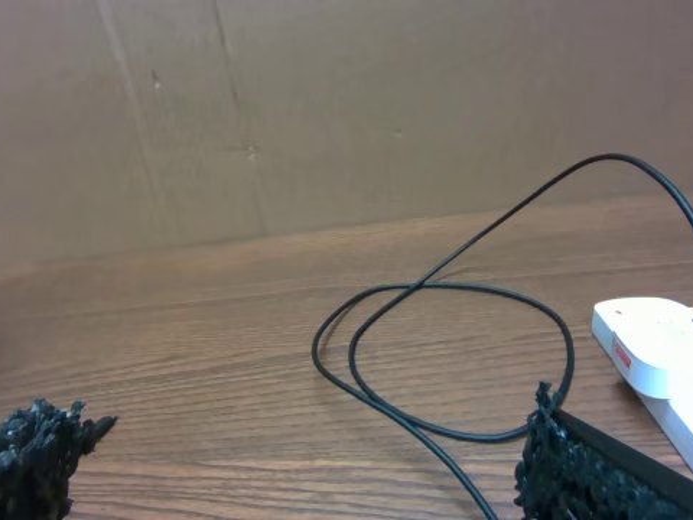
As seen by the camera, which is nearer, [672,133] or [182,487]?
[182,487]

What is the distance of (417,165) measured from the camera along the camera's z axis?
0.60 m

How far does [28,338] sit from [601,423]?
556 mm

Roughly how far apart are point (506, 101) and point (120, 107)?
48.2 cm

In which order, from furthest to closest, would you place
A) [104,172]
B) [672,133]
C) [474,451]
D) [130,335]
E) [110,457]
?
1. [104,172]
2. [672,133]
3. [130,335]
4. [110,457]
5. [474,451]

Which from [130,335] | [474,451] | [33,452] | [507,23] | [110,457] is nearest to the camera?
[33,452]

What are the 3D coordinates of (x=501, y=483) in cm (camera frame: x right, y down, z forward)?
(9.0, 13.0, 28.1)

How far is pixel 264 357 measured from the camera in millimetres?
412

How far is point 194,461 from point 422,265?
30.4 centimetres

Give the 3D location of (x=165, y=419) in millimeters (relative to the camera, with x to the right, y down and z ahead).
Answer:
(-143, 126, 359)

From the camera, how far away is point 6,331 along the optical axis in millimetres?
521

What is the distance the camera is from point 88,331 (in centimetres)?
49.4

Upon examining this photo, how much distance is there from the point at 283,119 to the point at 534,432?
1.781 feet

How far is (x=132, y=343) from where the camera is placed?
0.46 m

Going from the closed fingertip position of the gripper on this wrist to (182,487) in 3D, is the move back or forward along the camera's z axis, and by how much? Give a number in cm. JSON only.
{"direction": "forward", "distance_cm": 20.8}

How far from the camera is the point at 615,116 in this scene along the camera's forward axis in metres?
0.56

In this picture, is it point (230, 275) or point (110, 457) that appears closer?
point (110, 457)

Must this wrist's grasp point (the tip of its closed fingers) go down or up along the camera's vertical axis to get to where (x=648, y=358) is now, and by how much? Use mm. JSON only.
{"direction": "down", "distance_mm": 22}

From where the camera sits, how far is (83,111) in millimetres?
592

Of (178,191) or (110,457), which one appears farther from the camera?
(178,191)

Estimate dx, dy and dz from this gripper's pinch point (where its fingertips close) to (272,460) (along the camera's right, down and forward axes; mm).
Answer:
(-42, 101, 219)

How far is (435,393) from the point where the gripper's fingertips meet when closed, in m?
0.27

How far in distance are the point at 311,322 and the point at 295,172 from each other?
24.1 cm

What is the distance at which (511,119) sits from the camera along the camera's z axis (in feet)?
1.87

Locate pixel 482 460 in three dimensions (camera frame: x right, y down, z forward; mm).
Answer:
(83, 123, 296)

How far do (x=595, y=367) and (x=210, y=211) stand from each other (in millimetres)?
493

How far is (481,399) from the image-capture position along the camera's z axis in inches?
13.37
